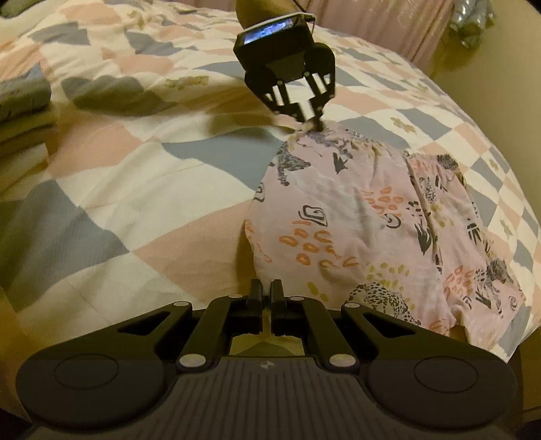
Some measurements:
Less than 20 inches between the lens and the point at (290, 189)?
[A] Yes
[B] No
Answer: [A] Yes
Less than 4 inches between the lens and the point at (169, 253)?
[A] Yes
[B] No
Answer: [B] No
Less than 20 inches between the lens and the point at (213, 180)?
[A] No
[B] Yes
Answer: [B] Yes
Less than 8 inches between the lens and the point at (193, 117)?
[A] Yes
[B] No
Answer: [B] No
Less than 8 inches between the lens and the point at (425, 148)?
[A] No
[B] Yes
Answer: [A] No
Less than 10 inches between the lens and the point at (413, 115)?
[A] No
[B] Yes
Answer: [A] No
